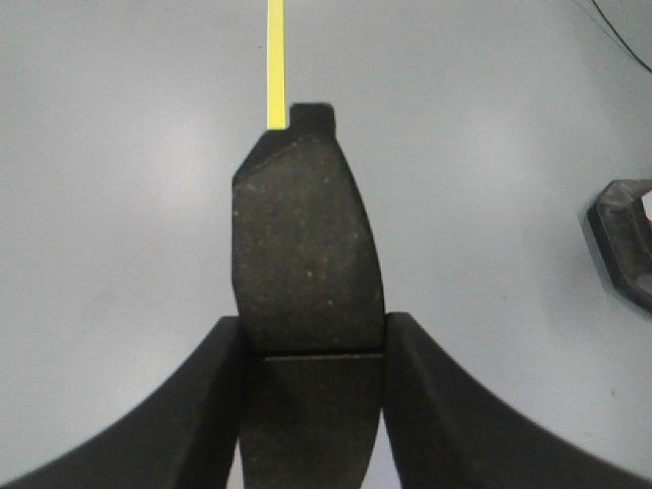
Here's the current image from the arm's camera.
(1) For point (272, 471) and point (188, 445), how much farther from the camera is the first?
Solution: 5.2 cm.
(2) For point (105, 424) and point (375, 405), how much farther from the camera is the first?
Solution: 102.0 cm.
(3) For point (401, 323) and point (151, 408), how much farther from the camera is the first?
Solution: 2.7 cm.
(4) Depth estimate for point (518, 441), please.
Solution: 6.7 cm.
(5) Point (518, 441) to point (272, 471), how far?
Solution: 7.1 cm.
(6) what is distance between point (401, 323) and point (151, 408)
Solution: 5.3 cm.
